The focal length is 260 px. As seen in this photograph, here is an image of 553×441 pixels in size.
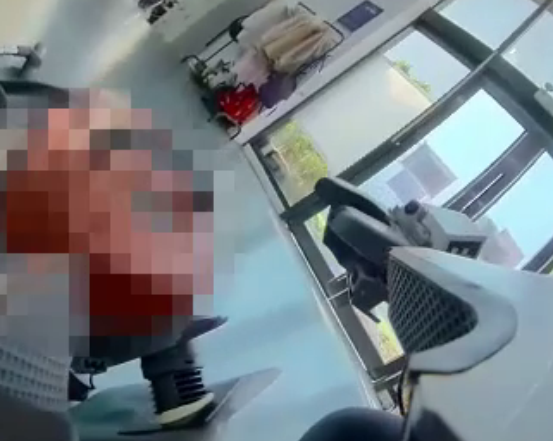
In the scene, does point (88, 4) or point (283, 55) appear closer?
point (88, 4)

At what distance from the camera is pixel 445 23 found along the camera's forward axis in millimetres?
2040

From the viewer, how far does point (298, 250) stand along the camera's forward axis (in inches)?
95.94

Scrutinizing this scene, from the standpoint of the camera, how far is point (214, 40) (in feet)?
8.144

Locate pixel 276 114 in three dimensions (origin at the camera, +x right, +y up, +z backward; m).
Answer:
(0.016, 1.086, -2.548)

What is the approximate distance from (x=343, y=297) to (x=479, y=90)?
2.260 meters

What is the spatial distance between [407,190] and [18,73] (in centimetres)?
255.1

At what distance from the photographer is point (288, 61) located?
1.893 metres

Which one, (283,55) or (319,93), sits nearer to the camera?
(283,55)

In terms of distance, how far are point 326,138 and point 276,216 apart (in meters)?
0.911

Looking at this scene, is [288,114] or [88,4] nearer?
[88,4]

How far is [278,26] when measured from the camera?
1.907m

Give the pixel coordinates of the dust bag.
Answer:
[231,393]

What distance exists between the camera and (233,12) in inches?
96.77

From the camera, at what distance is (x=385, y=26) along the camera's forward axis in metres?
2.066

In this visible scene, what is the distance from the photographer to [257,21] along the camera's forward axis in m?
2.029

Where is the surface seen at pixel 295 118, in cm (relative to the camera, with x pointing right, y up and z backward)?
(22.2, 107.7, -263.5)

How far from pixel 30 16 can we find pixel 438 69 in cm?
316.4
